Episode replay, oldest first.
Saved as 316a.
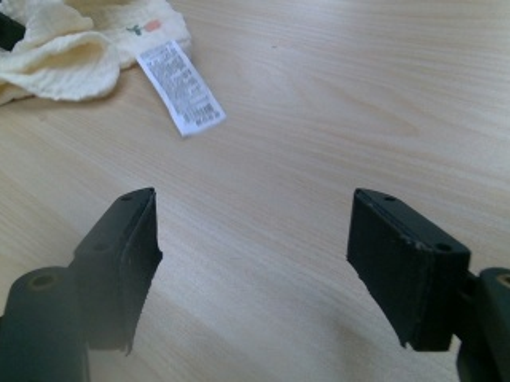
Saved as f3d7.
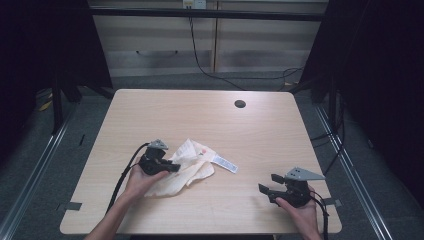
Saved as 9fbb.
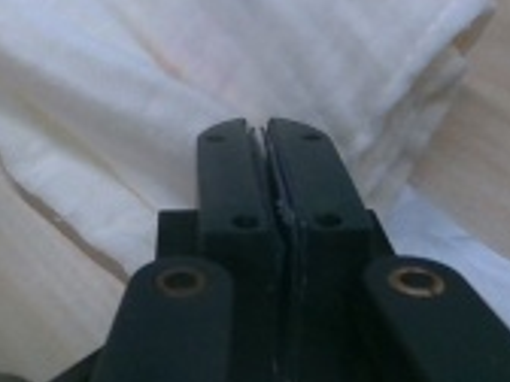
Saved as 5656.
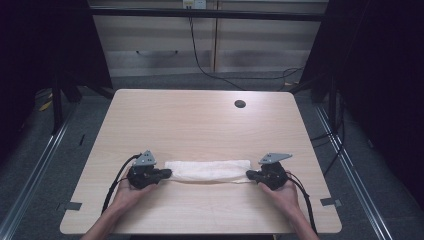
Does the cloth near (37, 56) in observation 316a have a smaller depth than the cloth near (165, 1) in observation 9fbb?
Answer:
no
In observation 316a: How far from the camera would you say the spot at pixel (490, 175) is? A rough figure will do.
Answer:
approximately 16 cm
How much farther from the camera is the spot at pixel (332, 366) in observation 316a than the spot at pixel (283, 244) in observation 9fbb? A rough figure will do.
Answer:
4 cm
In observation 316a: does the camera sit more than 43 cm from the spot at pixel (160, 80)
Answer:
no
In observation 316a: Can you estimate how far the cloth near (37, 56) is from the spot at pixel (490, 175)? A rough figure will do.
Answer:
approximately 28 cm
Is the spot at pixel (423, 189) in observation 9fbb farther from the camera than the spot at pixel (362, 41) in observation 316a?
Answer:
no
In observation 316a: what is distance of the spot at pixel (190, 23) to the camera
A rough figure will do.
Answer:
approximately 27 cm
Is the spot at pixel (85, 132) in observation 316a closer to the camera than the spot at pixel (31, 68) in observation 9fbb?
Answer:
no
